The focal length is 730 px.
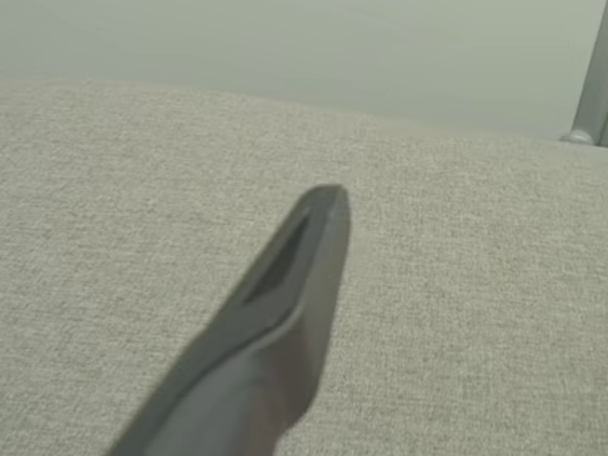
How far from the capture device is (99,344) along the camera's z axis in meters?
0.279

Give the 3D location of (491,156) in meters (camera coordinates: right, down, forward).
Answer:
(0.110, -0.042, 0.413)

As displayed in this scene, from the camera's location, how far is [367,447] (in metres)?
0.241

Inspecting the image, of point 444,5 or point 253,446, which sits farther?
point 444,5

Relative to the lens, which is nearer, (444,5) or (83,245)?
(83,245)

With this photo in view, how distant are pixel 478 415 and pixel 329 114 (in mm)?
243

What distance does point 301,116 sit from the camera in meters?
0.444

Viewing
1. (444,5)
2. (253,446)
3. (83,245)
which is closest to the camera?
(253,446)

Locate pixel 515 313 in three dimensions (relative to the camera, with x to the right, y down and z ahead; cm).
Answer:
(8.7, 3.6, 29.1)

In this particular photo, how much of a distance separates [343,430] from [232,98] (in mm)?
269

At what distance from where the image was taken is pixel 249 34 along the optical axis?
29.38 inches

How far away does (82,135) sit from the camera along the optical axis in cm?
40.5

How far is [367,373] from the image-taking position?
0.266 m

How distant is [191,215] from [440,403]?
14.5 cm

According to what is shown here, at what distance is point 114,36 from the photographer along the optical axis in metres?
0.777

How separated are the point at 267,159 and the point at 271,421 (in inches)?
12.29

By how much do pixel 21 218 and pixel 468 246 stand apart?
193 millimetres

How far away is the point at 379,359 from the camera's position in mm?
272

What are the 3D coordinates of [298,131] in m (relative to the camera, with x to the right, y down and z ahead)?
(-0.002, -0.056, 0.423)

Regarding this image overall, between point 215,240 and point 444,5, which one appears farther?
point 444,5

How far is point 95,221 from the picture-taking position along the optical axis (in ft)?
1.104

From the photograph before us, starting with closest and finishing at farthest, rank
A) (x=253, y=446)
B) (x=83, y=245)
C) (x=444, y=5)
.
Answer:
(x=253, y=446), (x=83, y=245), (x=444, y=5)

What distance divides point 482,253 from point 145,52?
55.1 cm
